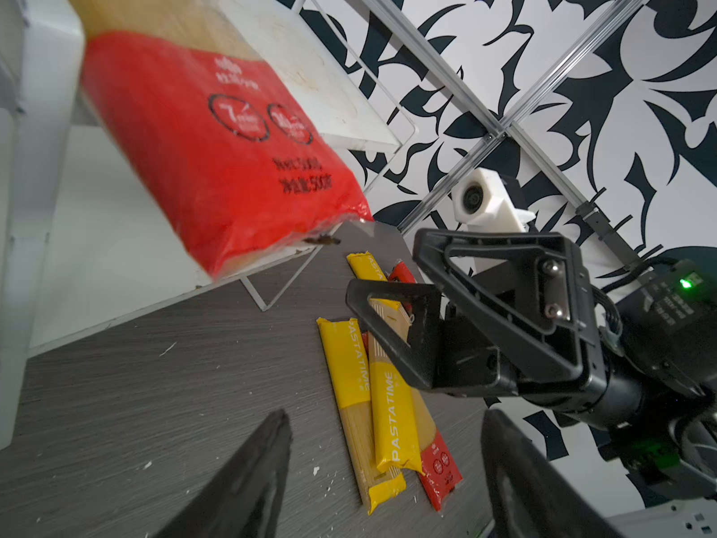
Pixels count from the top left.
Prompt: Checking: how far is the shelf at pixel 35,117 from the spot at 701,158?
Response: 920 mm

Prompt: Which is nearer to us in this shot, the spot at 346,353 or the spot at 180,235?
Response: the spot at 180,235

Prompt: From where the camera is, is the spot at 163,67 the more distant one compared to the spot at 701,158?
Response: nope

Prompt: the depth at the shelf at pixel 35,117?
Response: 99 mm

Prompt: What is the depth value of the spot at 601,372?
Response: 128 mm

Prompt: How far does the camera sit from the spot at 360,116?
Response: 288 mm

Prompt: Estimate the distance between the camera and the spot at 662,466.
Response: 183 mm

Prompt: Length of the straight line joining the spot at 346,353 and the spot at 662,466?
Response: 413 mm

